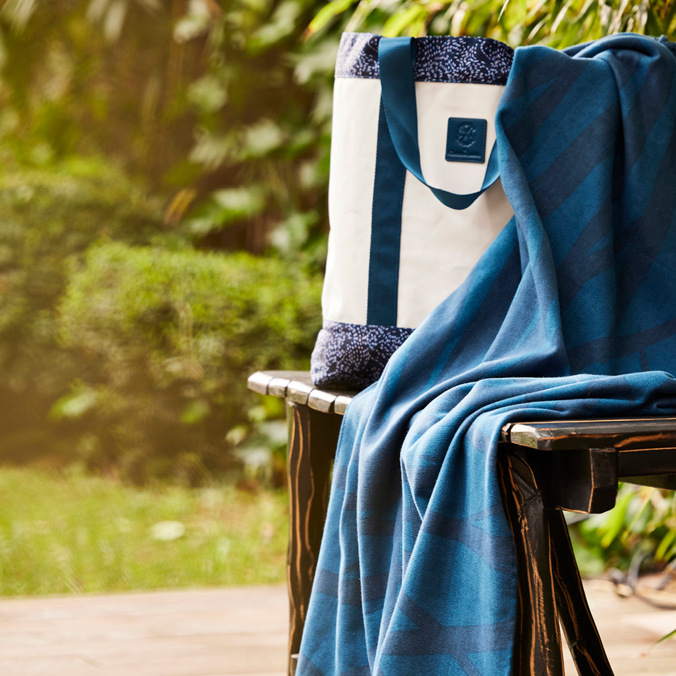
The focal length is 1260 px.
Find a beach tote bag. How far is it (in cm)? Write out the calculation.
Pixel: (406, 190)
Edges: (357, 387), (443, 38)
Size in pixels = sqrt((443 - 357)^2 + (387 - 38)^2) = 359 px
Real size: about 45.6 cm
Depth = focal length * real size / size in pixels = 1260 * 45.6 / 359 = 160.0 cm
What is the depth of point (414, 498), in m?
1.34
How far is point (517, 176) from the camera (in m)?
1.49
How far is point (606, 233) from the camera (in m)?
1.49
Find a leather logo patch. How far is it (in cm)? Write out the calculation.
Pixel: (466, 140)
Edges: (465, 161), (467, 118)
Size in pixels = sqrt((467 - 465)^2 + (161 - 118)^2) = 43 px
Real size: about 5.5 cm
Depth = focal length * real size / size in pixels = 1260 * 5.5 / 43 = 161.2 cm
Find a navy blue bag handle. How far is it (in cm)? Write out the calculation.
Pixel: (407, 117)
Edges: (379, 41), (463, 208)
Size in pixels = sqrt((463 - 379)^2 + (208 - 41)^2) = 187 px
Real size: about 23.2 cm
Depth = focal length * real size / size in pixels = 1260 * 23.2 / 187 = 156.3 cm
